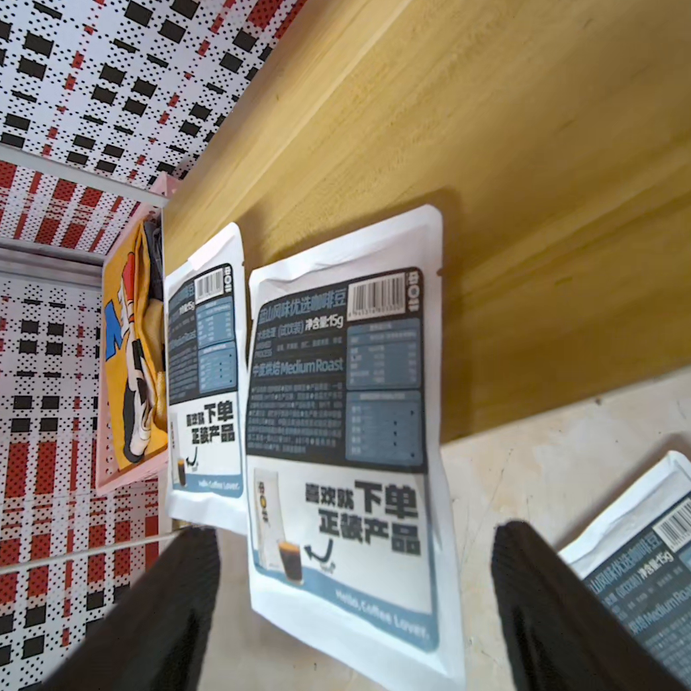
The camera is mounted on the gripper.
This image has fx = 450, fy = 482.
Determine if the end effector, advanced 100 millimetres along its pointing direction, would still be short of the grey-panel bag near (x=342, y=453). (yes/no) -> No
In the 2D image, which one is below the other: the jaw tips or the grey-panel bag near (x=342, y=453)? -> The jaw tips
